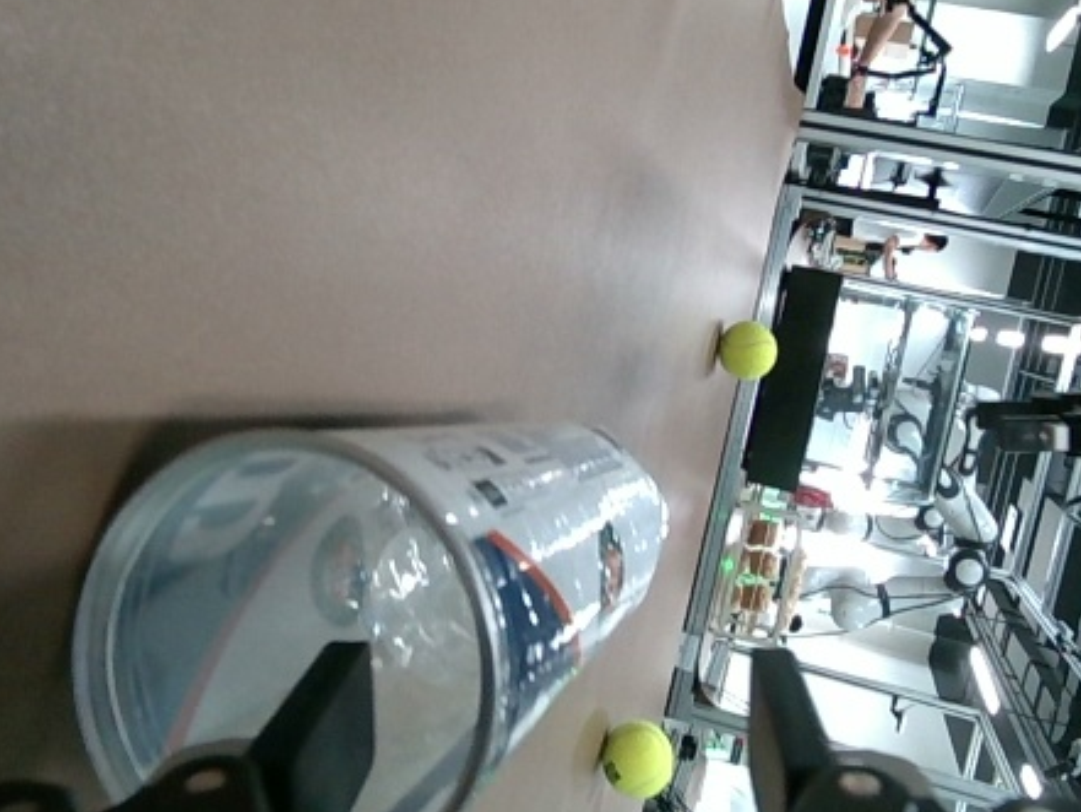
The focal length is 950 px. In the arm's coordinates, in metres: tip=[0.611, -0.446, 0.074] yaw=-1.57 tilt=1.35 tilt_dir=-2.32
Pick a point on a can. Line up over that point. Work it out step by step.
Can: pixel (484, 555)
Spot straight below the gripper: (204, 619)
Error right in the picture: about 0.024 m
Error up in the picture: about 0.007 m
Picture right, in the arm's axes = (cos(yaw), sin(yaw)) = (cos(-1.57), sin(-1.57)) = (0.001, -1.000)
Picture up, in the arm's axes = (-sin(yaw), cos(yaw)) = (1.000, 0.001)
Move = error right * picture right + error up * picture up = 0.024 * (0.001, -1.000) + 0.007 * (1.000, 0.001) = (0.007, -0.024) m
Target = tip + move = (0.611, -0.446) + (0.007, -0.024) = (0.618, -0.470) m
Distance to move = sqrt(0.007^2 + (-0.024)^2) = 0.025 m
Lined up before moving (within 0.02 m)? 0.025 >= 0.02, so no
